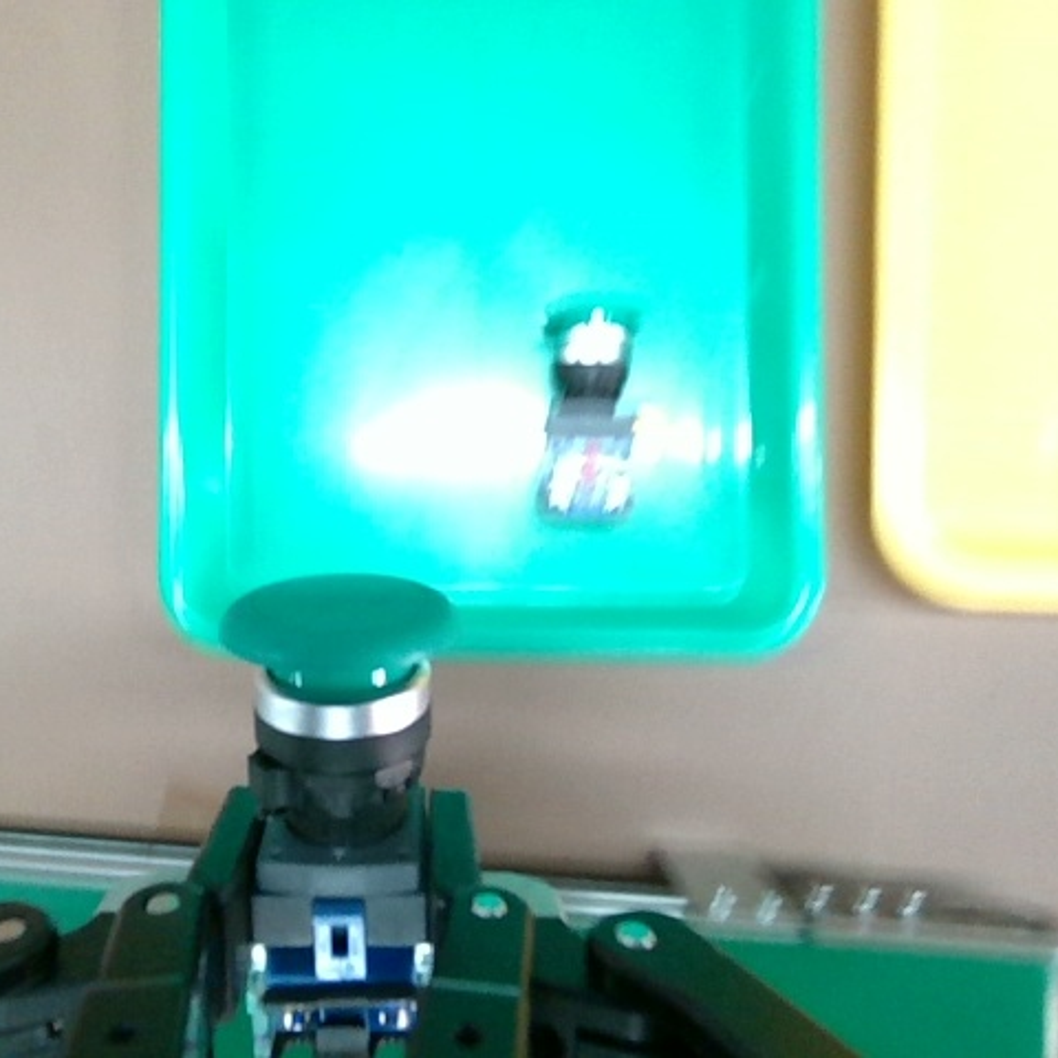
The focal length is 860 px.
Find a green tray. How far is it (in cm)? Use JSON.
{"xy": [400, 177], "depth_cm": 35.0}
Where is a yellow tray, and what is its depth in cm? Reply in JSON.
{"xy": [992, 87], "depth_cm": 32.4}
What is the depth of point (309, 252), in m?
0.354
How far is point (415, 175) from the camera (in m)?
0.349
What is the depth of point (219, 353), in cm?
35.4
